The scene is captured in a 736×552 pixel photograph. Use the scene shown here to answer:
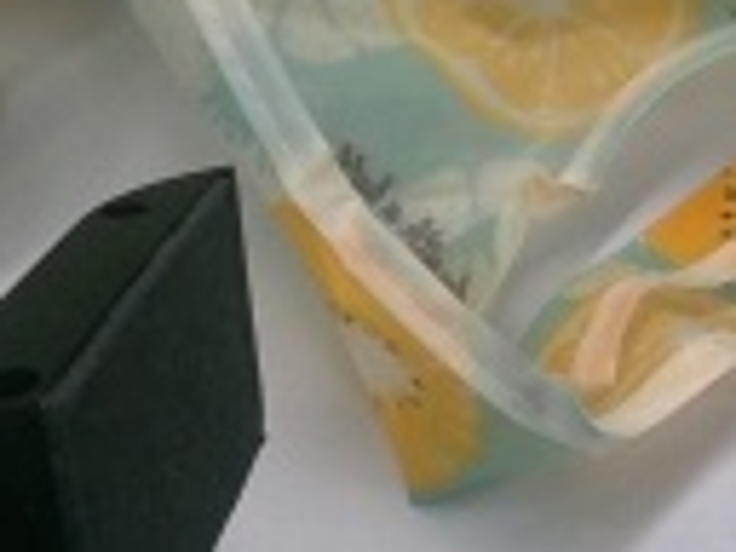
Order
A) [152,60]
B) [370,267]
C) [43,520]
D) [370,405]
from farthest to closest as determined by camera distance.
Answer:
[152,60] > [370,405] > [370,267] > [43,520]

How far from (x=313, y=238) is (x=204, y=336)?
67 mm

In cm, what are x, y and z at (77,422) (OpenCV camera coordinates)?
(-1.7, 0.9, 7.7)

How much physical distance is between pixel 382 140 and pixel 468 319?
45 mm

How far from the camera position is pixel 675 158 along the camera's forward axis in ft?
0.69

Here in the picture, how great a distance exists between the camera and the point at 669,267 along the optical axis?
199 mm

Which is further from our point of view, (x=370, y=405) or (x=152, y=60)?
(x=152, y=60)

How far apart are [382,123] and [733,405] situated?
0.07 m

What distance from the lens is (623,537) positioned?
18.1 centimetres

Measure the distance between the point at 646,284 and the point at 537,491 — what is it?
3.5 centimetres

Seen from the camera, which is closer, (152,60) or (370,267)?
(370,267)

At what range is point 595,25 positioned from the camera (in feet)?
0.67

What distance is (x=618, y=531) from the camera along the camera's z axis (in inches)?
7.13

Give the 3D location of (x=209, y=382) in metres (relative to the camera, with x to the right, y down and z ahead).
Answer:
(-0.012, 0.008, 0.101)

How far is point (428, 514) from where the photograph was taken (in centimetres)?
18.2

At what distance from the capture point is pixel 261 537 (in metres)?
0.18

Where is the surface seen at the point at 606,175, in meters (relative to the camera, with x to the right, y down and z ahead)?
(0.040, -0.017, 0.207)

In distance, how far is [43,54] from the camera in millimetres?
225

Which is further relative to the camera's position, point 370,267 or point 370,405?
point 370,405

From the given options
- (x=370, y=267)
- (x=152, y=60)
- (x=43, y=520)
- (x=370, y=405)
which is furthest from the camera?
(x=152, y=60)

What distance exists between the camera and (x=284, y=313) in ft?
0.65

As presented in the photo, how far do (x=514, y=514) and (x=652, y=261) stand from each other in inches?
1.89

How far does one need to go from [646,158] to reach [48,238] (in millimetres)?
98
